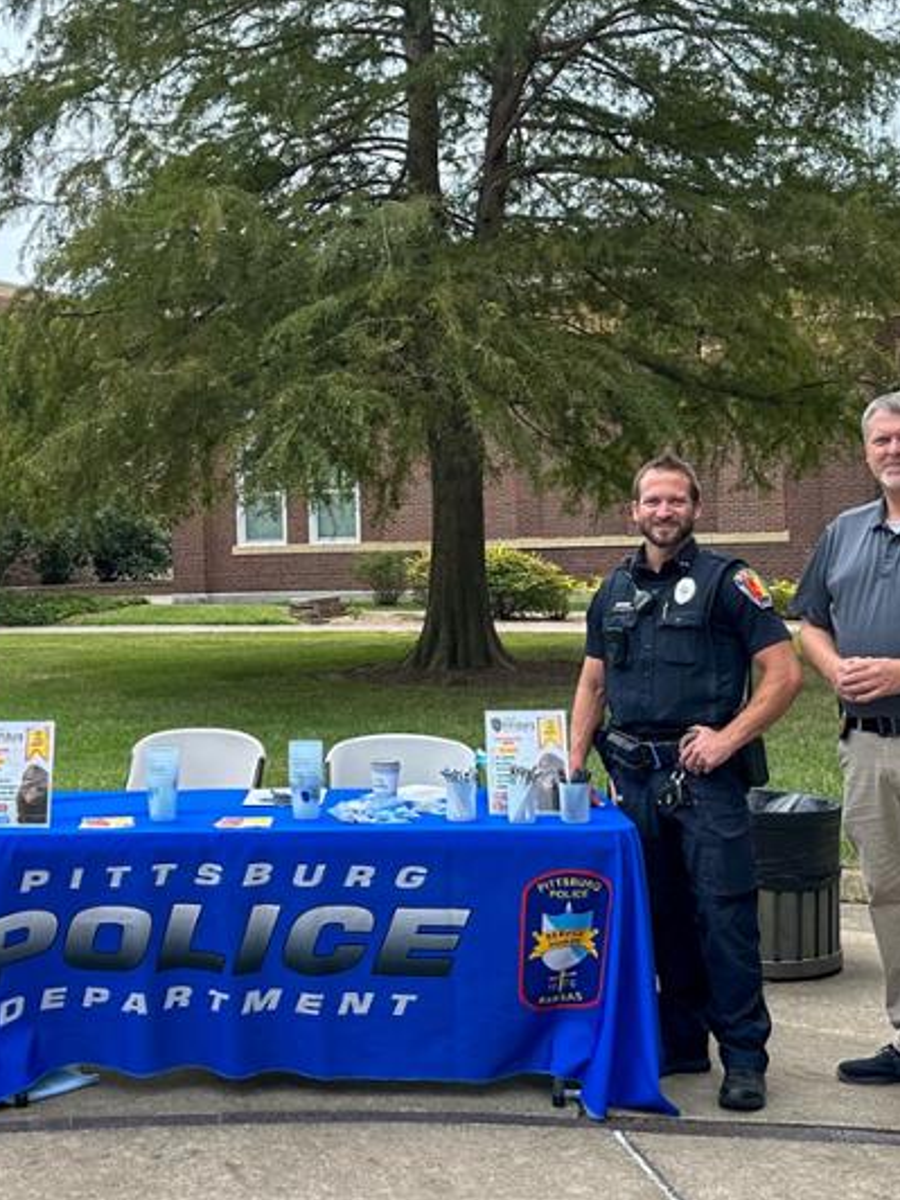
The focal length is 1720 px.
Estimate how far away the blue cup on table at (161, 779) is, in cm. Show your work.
Opposite edges: (163, 745), (162, 821)
Actual size ~ 23.6 cm
Apparent size = sqrt((163 - 162)**2 + (821 - 745)**2) = 76 px
Depth = focal length * actual size / apparent size = 1720 * 23.6 / 76 = 534.1 cm
